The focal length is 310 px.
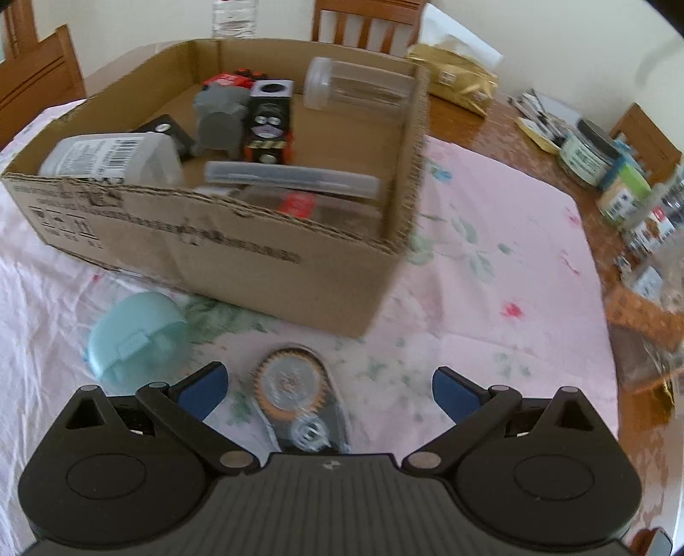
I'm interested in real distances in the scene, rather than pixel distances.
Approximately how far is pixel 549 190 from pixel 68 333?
0.44 meters

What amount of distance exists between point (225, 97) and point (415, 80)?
0.16m

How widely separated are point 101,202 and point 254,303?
89mm

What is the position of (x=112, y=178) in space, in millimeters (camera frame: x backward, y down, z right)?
(-116, -54, -103)

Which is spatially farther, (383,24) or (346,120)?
(383,24)

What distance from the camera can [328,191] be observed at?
0.15 meters

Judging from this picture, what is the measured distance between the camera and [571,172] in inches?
12.03

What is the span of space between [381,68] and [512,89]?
42.79 inches

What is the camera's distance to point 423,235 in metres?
0.21

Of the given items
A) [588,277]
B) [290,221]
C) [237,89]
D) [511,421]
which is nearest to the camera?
[511,421]

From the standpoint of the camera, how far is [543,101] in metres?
0.79

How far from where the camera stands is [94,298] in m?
0.16

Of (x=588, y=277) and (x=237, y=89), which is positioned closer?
(x=237, y=89)

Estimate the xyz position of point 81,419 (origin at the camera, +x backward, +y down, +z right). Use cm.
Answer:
(-6.2, 3.5, -6.9)

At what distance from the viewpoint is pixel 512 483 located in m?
0.04

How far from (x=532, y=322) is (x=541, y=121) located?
395mm

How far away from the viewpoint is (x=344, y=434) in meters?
0.14

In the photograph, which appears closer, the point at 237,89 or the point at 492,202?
the point at 237,89

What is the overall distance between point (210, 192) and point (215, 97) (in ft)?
0.36

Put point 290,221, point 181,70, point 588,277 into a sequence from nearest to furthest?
point 290,221
point 588,277
point 181,70

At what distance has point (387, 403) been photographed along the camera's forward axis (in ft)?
0.50

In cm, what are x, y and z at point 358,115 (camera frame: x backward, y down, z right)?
(-26.1, -16.4, 2.5)

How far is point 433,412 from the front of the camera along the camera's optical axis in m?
0.15
